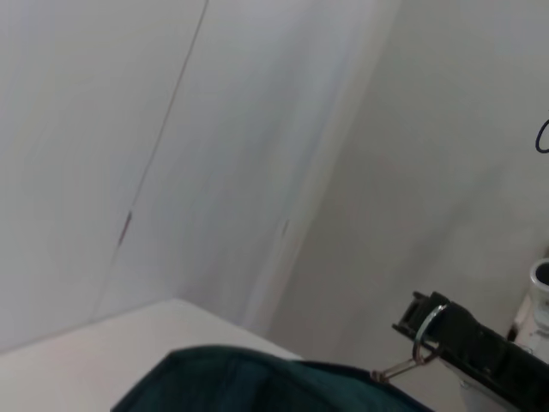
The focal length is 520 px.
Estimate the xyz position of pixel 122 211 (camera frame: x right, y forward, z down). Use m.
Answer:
(-0.158, 0.564, 0.003)

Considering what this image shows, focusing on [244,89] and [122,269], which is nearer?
[122,269]

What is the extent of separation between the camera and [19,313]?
47.9 centimetres

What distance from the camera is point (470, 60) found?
57.98 inches

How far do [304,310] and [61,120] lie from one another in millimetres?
1256

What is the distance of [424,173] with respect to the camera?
4.933 ft

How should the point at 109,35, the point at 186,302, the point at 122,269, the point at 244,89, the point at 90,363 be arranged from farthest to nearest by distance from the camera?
the point at 186,302 → the point at 244,89 → the point at 122,269 → the point at 90,363 → the point at 109,35

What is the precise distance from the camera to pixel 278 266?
1.387 m

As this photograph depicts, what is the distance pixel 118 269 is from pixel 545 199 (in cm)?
124.1

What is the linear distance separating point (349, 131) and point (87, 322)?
1104 millimetres

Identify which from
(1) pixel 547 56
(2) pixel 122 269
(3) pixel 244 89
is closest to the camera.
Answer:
(2) pixel 122 269

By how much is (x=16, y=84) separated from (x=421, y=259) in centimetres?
131.3

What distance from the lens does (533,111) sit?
56.58 inches

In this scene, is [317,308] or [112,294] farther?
[317,308]

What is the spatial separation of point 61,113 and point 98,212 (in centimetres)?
13.1

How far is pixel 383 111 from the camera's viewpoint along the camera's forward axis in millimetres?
1530

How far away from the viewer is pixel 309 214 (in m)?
1.477

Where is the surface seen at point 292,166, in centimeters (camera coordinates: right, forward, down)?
(5.1, 111.0, -9.0)

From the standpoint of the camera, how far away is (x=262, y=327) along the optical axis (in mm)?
1526

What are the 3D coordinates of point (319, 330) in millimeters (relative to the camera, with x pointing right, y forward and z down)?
(152, 1578, 367)

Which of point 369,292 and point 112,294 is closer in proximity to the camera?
point 112,294

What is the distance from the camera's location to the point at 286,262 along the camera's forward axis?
4.777ft

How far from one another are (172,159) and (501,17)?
47.92 inches
